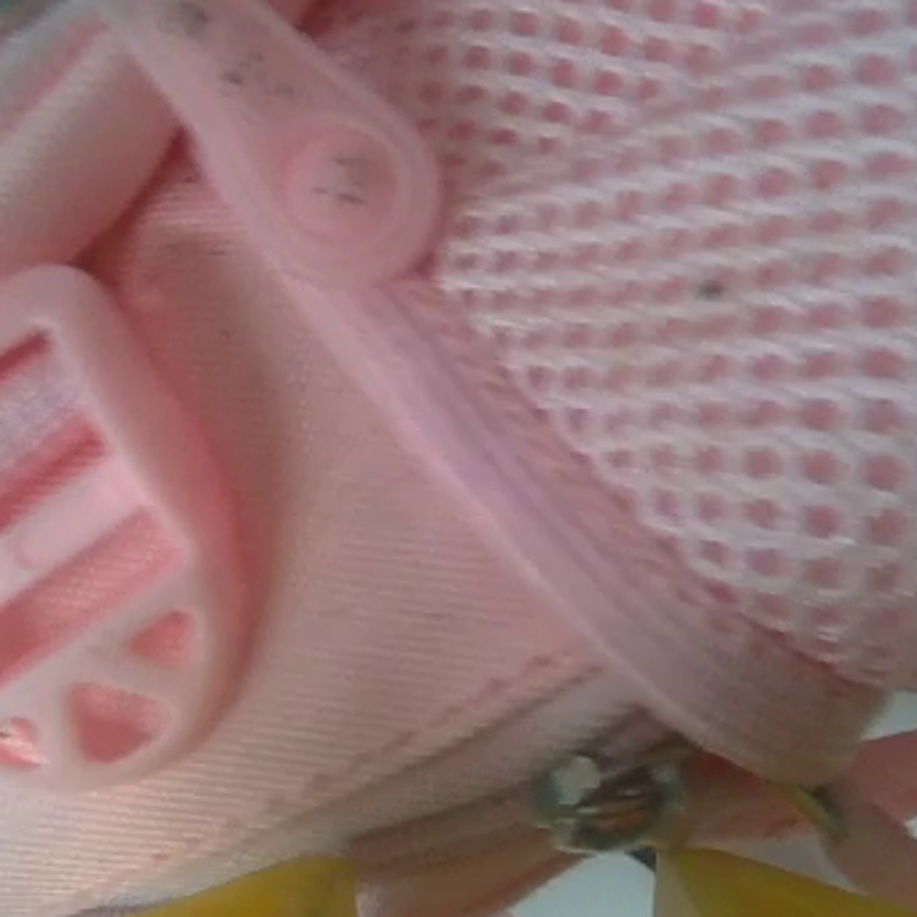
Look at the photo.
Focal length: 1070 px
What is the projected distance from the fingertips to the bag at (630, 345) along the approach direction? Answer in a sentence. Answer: I'd say 0.3 inches.
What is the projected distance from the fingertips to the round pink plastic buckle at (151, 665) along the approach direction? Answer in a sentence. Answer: I'd say 0.2 inches.
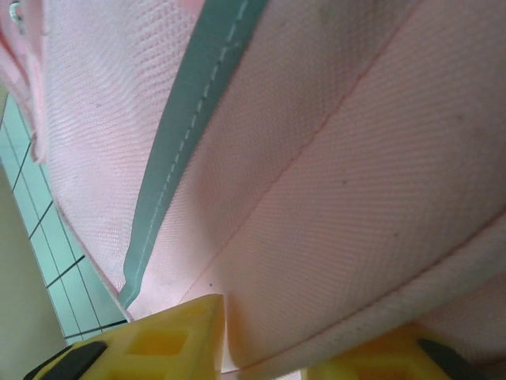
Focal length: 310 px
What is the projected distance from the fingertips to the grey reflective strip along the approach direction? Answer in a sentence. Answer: I'd say 0.8 inches.
